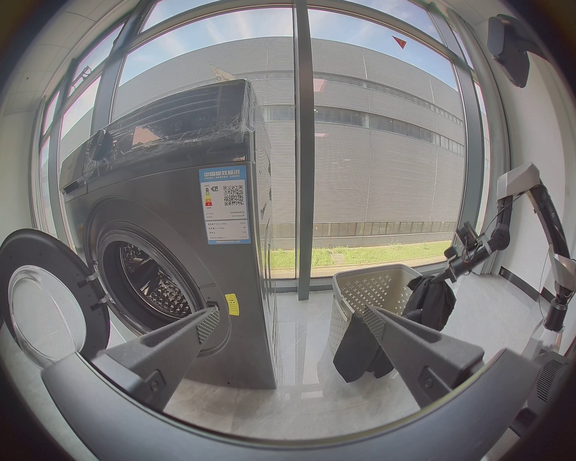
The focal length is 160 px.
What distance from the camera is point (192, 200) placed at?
0.586ft

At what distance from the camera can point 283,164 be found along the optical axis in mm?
734

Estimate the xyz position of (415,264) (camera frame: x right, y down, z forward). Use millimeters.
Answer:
(934, 255, 930)

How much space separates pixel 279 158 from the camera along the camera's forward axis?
73.0cm

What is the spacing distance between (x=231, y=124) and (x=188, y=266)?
20.8cm

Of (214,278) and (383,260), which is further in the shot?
(383,260)

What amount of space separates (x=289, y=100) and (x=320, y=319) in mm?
1160

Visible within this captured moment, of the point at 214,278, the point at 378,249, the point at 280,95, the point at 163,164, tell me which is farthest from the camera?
the point at 378,249

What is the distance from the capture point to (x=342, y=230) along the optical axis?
2.818ft

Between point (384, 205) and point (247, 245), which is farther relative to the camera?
point (384, 205)

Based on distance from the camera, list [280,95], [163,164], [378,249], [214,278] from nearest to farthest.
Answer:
1. [163,164]
2. [214,278]
3. [280,95]
4. [378,249]

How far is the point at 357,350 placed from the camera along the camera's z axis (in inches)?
13.10

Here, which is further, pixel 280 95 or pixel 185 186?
pixel 280 95

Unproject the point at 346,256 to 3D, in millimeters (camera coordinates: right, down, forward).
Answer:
(355, 161, 897)

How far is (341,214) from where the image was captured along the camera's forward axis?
0.805 meters

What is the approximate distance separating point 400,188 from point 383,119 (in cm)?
41.6

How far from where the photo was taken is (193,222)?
188 mm

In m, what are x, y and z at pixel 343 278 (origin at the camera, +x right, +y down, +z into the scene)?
(0.201, 0.173, 0.531)

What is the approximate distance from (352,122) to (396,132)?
11.19 inches

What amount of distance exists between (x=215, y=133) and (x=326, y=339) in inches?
32.61

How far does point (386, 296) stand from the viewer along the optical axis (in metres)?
0.586

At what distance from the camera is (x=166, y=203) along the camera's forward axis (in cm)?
17.8

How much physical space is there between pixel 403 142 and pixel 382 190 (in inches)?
13.45
